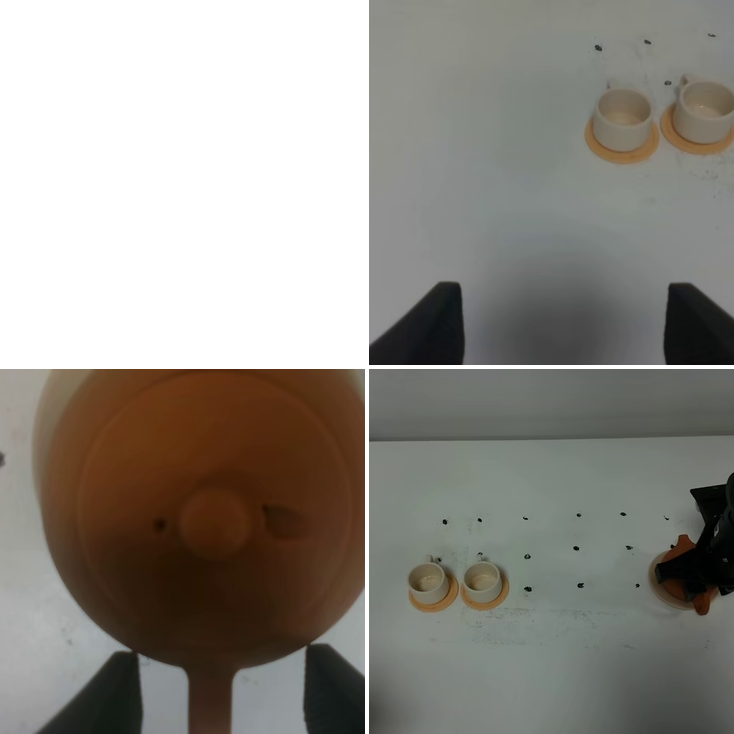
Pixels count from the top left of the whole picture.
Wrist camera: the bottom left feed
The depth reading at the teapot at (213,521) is 9.2 centimetres.
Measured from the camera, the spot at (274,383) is 9.4 centimetres away.
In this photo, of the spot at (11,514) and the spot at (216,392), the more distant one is the spot at (11,514).
